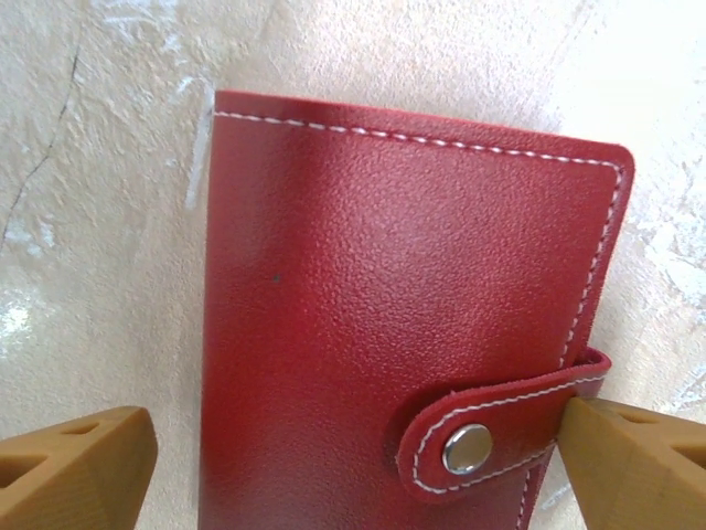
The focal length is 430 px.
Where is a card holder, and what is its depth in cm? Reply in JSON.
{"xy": [408, 298], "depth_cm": 7.0}
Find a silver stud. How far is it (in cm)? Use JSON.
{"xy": [467, 447], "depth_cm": 7.5}
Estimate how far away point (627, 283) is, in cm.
9.2
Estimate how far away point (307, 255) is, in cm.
6.8
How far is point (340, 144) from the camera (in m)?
0.063
